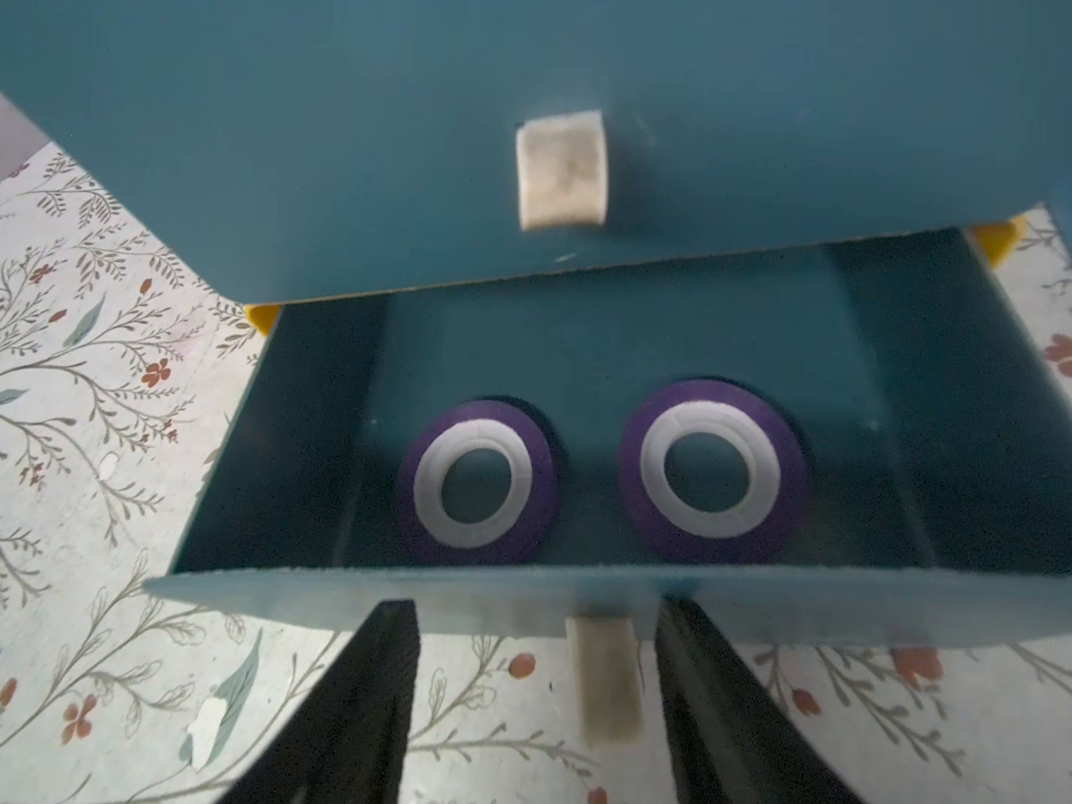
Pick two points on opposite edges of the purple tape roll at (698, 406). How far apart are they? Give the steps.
Actual size ~ 5.7 cm
Edges: (619, 470), (808, 470)
Size in the image = 808 - 619 = 189 px
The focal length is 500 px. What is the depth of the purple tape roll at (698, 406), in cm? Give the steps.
Distance from the camera = focal length * actual size / size in the image = 500 * 5.7 / 189 = 15.1 cm
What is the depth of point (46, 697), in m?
0.169
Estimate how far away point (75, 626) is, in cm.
18.1
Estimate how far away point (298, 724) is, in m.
0.065
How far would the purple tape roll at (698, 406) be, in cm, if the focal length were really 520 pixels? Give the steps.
Distance from the camera = focal length * actual size / size in the image = 520 * 5.7 / 189 = 15.7 cm
